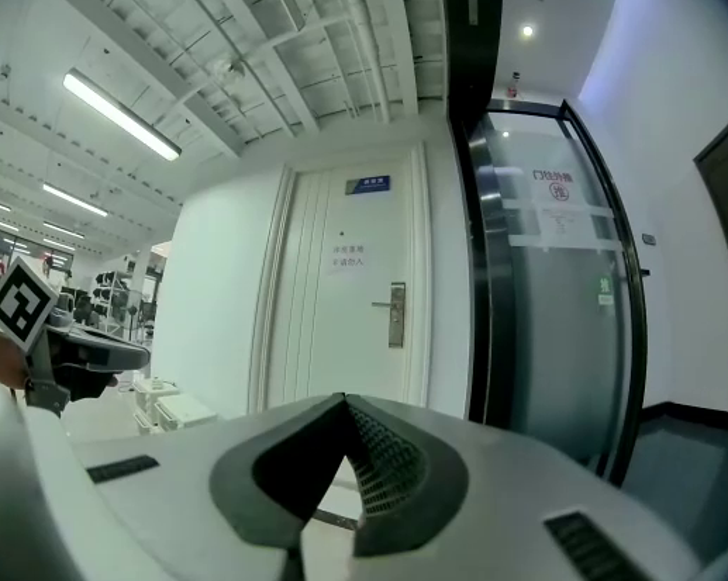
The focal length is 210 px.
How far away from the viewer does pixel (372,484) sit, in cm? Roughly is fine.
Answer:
8
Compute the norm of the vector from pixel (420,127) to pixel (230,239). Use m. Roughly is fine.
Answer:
1.73
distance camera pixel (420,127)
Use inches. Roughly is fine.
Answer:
56
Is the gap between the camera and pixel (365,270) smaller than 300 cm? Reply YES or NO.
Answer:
YES
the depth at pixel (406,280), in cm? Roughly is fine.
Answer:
115
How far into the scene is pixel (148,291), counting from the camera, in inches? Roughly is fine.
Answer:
97
